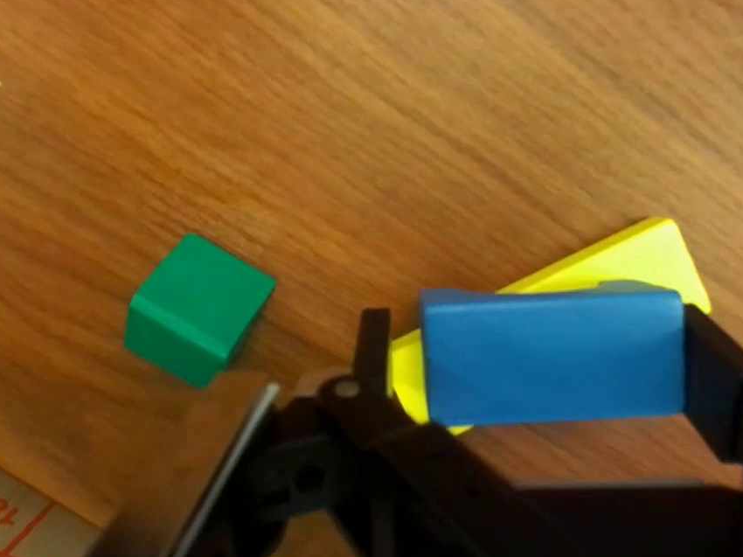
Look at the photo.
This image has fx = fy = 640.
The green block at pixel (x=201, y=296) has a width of three centimetres.
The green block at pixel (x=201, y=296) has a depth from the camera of eighteen centimetres.
